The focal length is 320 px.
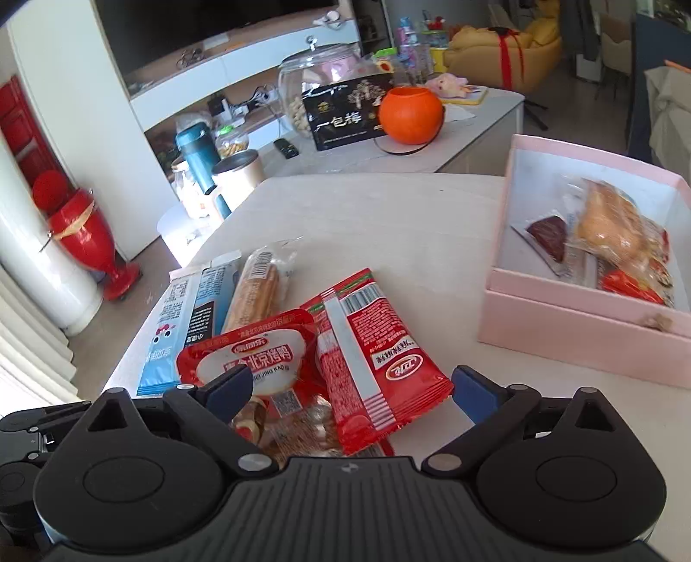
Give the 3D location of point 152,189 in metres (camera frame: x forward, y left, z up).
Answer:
(1.437, 1.063, 0.548)

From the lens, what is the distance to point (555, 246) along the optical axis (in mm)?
235

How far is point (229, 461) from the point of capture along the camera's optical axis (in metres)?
0.055

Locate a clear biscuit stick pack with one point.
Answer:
[255,290]

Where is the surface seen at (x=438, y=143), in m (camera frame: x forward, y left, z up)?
(0.685, -0.208, 0.348)

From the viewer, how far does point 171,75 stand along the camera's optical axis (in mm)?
1242

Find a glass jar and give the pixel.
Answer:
[320, 74]

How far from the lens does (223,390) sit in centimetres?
9.9

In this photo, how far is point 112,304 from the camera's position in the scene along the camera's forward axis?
1.307m

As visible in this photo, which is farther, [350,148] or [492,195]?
[350,148]

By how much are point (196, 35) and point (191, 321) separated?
6.424ft

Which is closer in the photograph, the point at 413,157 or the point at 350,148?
the point at 413,157

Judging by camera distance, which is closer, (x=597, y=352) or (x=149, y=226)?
(x=597, y=352)

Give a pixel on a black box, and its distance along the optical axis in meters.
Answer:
(346, 115), 0.734 meters

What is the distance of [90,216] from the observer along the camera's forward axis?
1.025m

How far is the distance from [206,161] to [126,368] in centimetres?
41.4

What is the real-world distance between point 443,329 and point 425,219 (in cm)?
13.0

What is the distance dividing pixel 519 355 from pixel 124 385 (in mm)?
335

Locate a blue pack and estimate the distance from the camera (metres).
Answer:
(173, 329), 0.257 metres

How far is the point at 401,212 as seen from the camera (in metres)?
0.320

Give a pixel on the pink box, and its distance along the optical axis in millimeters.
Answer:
(583, 329), 148 millimeters

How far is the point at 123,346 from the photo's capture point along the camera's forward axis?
1099 millimetres

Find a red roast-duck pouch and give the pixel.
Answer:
(259, 368)
